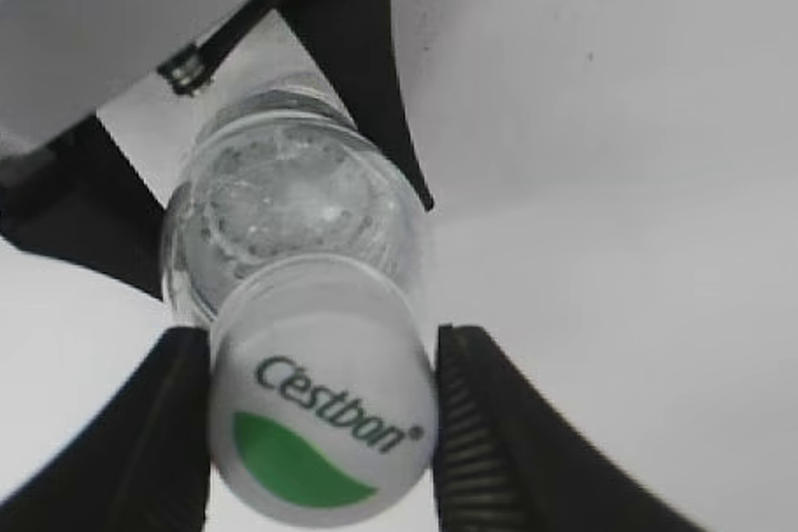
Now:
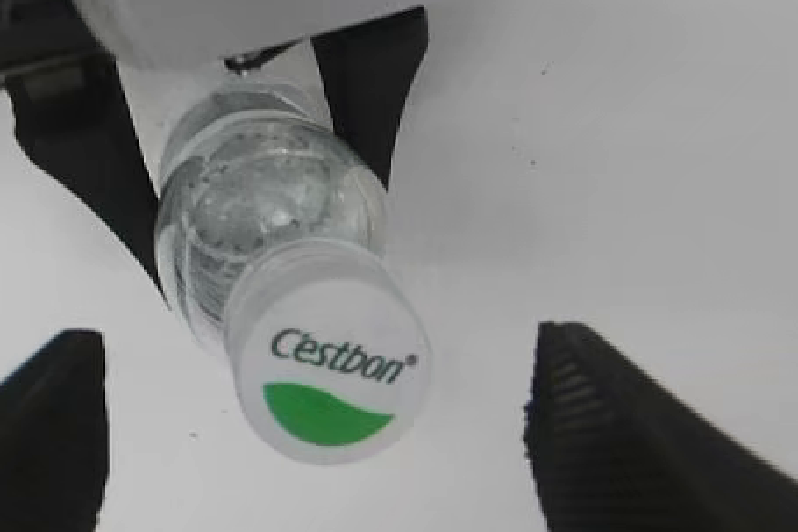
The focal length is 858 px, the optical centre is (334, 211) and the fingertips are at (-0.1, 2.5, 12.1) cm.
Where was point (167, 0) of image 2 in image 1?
out of view
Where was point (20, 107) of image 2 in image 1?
out of view
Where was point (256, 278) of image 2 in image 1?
[226, 319]
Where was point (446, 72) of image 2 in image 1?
out of view
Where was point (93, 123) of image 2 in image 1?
[68, 192]
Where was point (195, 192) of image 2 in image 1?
[201, 219]
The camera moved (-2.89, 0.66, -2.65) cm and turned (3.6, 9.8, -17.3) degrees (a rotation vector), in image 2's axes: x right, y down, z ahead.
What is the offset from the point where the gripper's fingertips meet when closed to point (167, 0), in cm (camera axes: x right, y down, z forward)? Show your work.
In image 1: out of view, so can't triangulate
Estimated depth ≈ 12.3 cm
Right of the camera = (x - centre x) · depth / focal length = (167 - 334) · 12.3 / 858 = -2.4 cm
Down from the camera = (y - centre y) · depth / focal length = (0 - 211) · 12.3 / 858 = -3.0 cm
From the fingertips = (right, down, depth) - fingertips = (-2.4, -3.0, 12.3) - (-0.1, 2.5, 12.1) = (-2.3, -5.5, 0.2) cm
If I closed now, would that point be between the fingertips? no
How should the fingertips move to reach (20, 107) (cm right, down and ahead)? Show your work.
In image 1: out of view, so can't triangulate
Estimated depth ≈ 20.3 cm
Right of the camera = (x - centre x) · depth / focal length = (20 - 334) · 20.3 / 858 = -7.4 cm
Down from the camera = (y - centre y) · depth / focal length = (107 - 211) · 20.3 / 858 = -2.5 cm
From the fingertips = (right, down, depth) - fingertips = (-7.4, -2.5, 20.3) - (-0.1, 2.5, 12.1) = (-7.3, -5.0, 8.2) cm
If I closed now, would that point be between the fingertips? no
